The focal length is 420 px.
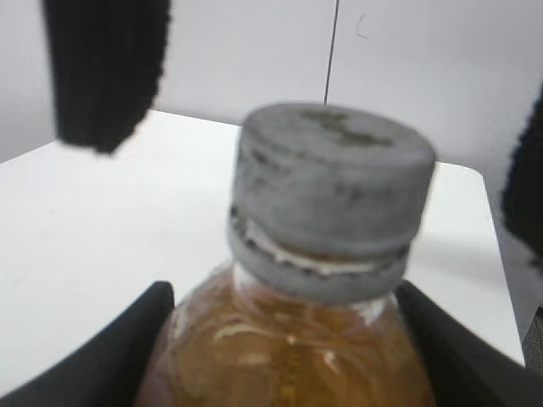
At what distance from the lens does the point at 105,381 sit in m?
0.075

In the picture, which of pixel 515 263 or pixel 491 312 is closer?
pixel 491 312

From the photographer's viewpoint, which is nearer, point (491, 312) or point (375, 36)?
point (491, 312)

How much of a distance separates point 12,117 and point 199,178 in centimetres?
30.9

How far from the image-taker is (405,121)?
590 mm

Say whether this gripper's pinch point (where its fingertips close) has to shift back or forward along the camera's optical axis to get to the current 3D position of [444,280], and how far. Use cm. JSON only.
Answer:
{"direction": "forward", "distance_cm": 24.0}

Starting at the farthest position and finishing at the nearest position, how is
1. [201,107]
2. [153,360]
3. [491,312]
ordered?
[201,107], [491,312], [153,360]

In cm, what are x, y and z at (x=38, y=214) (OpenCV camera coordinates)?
(-23.4, 2.5, 42.3)

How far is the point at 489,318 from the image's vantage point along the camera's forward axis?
320 mm

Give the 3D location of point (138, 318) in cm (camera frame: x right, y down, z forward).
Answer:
(-3.0, 2.9, 9.6)

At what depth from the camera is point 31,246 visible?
1.236 ft

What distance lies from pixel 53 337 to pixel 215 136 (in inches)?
16.08

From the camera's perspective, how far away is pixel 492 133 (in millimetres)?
556

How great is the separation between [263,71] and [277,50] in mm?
39

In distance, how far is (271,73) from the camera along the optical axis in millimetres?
623

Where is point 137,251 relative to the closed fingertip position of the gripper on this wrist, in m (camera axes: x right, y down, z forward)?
(-0.123, 0.020, 0.256)

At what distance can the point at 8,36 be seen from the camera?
1.809 feet

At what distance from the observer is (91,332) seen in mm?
292

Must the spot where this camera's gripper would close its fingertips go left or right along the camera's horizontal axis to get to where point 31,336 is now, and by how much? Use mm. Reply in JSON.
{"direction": "left", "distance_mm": 166}

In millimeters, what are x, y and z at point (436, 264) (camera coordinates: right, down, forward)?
(148, 68, 377)

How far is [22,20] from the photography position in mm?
550

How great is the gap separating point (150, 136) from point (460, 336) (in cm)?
59.7

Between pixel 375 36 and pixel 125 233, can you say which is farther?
pixel 375 36

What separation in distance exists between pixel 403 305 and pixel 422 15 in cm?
51.4

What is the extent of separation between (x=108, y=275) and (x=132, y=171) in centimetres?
20.2

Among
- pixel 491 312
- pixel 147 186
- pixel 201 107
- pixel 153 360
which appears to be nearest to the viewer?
pixel 153 360

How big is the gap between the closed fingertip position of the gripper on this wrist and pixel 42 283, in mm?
285
